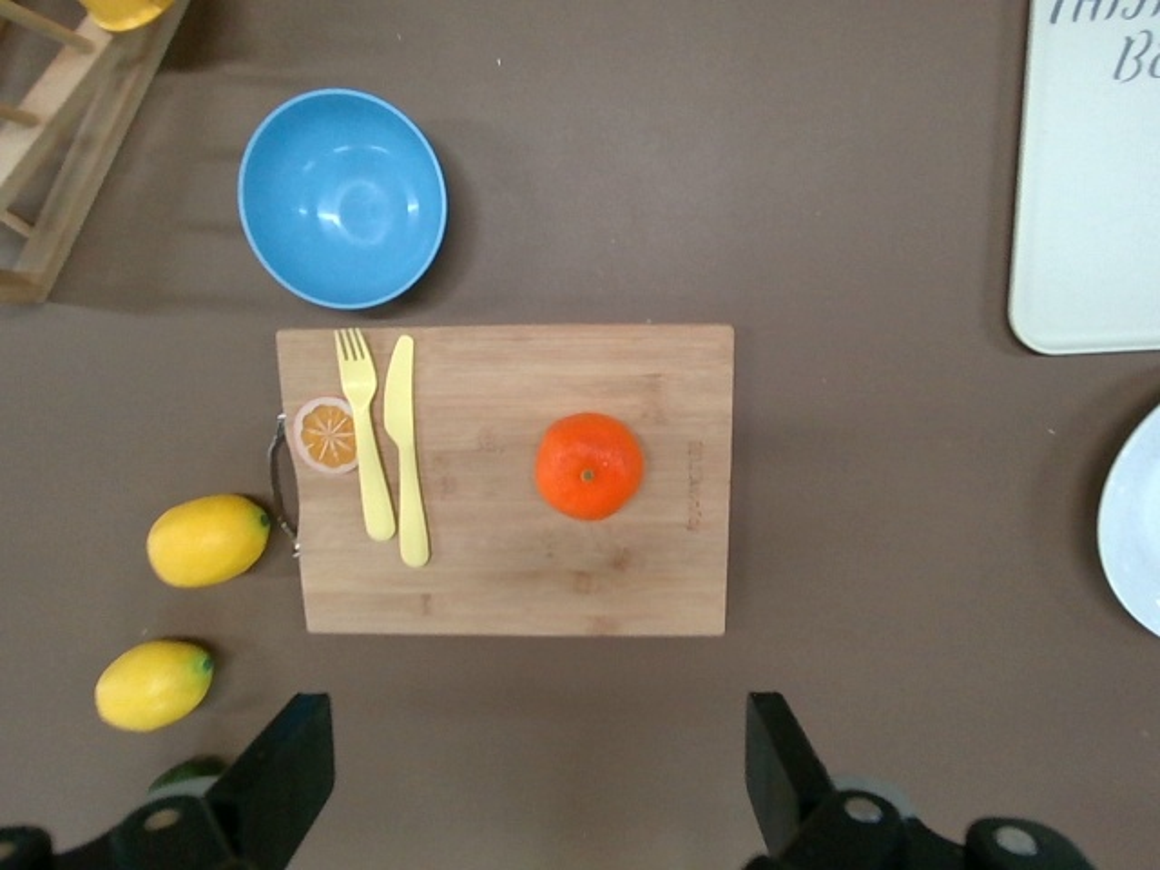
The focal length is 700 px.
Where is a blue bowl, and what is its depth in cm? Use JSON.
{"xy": [343, 196], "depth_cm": 48.3}
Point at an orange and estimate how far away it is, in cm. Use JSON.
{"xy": [589, 464], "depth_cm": 45.9}
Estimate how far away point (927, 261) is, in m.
0.494
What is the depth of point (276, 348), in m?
0.521
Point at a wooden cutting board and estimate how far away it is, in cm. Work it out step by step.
Pixel: (508, 479)
Edges: (298, 481), (729, 481)
Apparent size = 729 - 298 = 431 px
Real size ≈ 32.2 cm
Depth = focal length · real size / apparent size = 700 · 32.2 / 431 = 52.3 cm
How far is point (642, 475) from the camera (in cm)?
48.8
